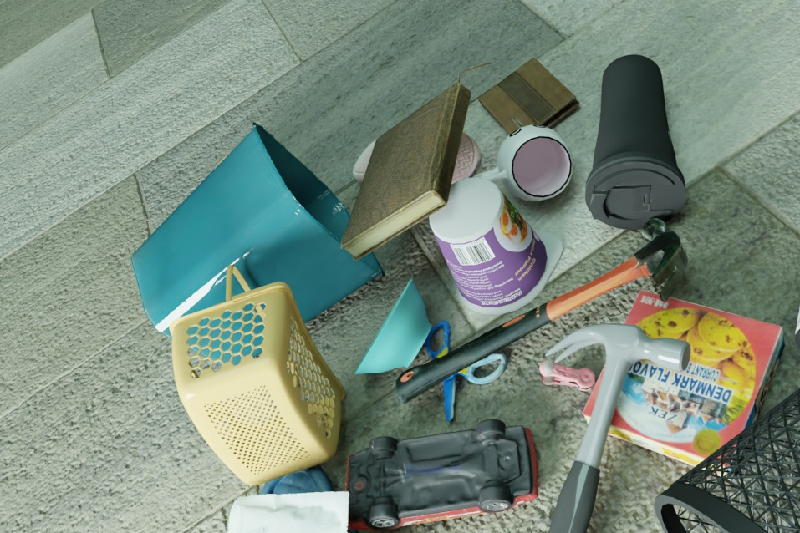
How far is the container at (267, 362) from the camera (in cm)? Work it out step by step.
Edge pixels: (227, 269), (328, 460)
True size parallel to the image plane: about 22.5 cm
Size in pixels = sqrt((328 - 227)^2 + (460 - 269)^2) = 216 px
Focal length: about 770 px
Depth = focal length * true size / size in pixels = 770 * 22.5 / 216 = 80.2 cm
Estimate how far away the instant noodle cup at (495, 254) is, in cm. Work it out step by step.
Edge pixels: (438, 209), (537, 294)
True size parallel to the image plane: about 14.4 cm
Size in pixels = sqrt((537 - 438)^2 + (294 - 209)^2) = 130 px
Depth = focal length * true size / size in pixels = 770 * 14.4 / 130 = 85.3 cm
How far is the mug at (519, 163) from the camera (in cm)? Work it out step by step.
Edge pixels: (559, 135), (513, 195)
True size parallel to the image plane: about 9.0 cm
Size in pixels = sqrt((559 - 513)^2 + (195 - 135)^2) = 76 px
Depth = focal length * true size / size in pixels = 770 * 9.0 / 76 = 91.2 cm
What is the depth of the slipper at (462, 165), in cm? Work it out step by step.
Edge pixels: (352, 168), (481, 156)
True size parallel to the image plane: about 17.0 cm
Size in pixels = sqrt((481 - 352)^2 + (168 - 156)^2) = 130 px
Depth = focal length * true size / size in pixels = 770 * 17.0 / 130 = 100.7 cm
